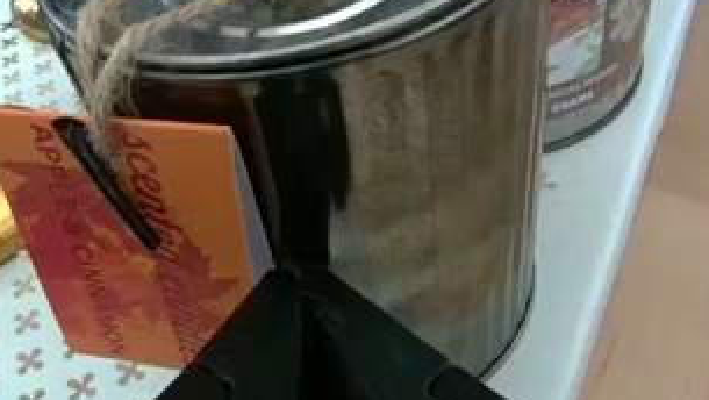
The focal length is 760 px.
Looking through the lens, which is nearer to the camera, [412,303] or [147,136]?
[147,136]

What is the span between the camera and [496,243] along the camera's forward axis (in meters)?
0.127

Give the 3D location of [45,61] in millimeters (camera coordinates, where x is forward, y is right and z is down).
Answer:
(242, -106, -47)

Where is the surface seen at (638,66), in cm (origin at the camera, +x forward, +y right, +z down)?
(19.5, 6.7, -3.3)

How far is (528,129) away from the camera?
4.65 inches

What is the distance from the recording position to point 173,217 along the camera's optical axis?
0.314 ft

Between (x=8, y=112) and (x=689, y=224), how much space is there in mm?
336

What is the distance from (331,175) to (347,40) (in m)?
0.019

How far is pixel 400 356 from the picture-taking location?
3.10 inches

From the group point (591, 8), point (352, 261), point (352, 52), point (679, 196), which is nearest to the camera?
point (352, 52)

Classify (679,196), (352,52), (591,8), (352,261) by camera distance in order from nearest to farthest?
(352,52), (352,261), (591,8), (679,196)

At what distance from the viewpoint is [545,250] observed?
0.568ft

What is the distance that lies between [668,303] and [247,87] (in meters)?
0.299

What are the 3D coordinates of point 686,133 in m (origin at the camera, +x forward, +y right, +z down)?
(0.402, 0.160, -0.033)

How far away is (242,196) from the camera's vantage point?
9.3 centimetres

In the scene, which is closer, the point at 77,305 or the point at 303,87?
the point at 303,87

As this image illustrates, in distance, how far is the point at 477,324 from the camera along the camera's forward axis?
138 mm

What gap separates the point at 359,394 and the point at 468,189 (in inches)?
1.79

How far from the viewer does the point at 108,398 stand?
158mm

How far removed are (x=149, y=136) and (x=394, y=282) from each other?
0.045m

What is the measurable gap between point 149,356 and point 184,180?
0.039 metres

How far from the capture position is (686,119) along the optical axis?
1.336 feet
